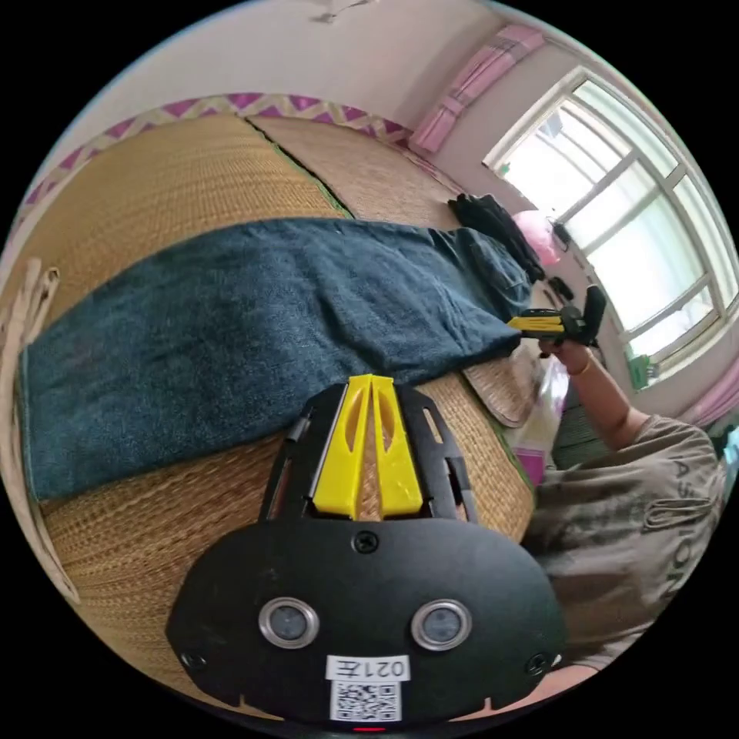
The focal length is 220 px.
Relative to the camera, the point at (229,420) sits at a depth of 140 millimetres.
The range from the camera to the point at (423,292) is 299 millimetres.
Seen from the camera, of the point at (405,335) and the point at (208,374) the further one is the point at (405,335).
The distance between the lens and the point at (377,348) is 226 millimetres.
